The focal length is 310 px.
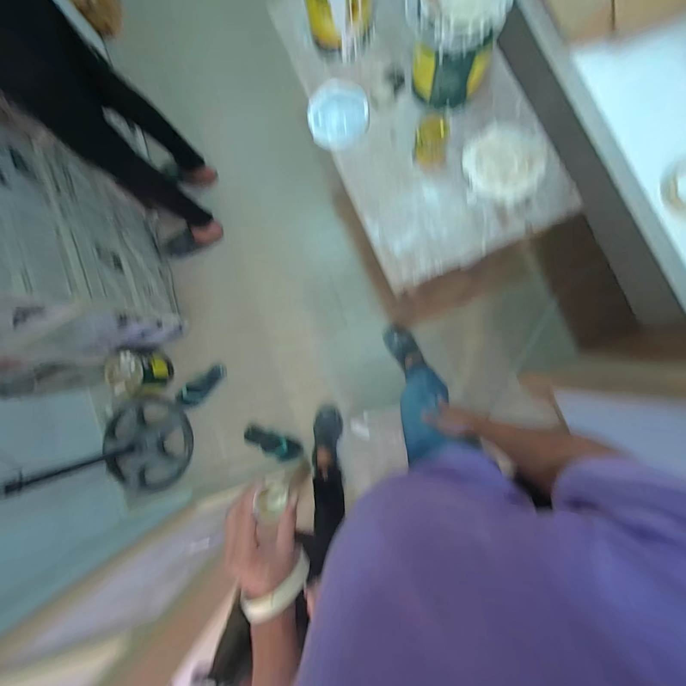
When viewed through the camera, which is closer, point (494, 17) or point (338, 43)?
point (494, 17)

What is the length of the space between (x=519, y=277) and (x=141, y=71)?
1967mm

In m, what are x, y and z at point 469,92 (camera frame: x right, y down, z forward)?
(0.286, -0.567, 0.711)

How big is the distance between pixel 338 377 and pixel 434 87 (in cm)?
101.6

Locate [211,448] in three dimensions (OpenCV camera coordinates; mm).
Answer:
(-599, 482, 1433)

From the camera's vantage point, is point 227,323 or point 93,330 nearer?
point 93,330

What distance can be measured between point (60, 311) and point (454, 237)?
3.654ft

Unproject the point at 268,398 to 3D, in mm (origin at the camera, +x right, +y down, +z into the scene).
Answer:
(-342, 256, 1442)

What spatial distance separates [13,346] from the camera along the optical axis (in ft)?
3.049

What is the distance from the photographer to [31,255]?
0.840m

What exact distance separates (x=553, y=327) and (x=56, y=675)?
168.7cm

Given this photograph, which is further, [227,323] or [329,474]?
[227,323]

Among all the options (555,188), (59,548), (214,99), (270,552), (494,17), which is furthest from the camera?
(214,99)

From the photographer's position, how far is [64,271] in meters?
0.921

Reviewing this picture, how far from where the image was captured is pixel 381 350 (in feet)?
4.376

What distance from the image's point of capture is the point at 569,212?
0.737 m

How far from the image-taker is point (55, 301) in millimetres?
878

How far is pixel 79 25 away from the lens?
161.3 centimetres

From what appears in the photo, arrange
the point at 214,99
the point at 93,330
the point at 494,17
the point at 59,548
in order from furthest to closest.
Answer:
the point at 214,99, the point at 59,548, the point at 93,330, the point at 494,17

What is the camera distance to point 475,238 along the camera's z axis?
29.39 inches

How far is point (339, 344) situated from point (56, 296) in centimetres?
95.1

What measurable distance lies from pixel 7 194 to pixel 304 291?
0.986 m

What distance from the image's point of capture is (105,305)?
3.386ft
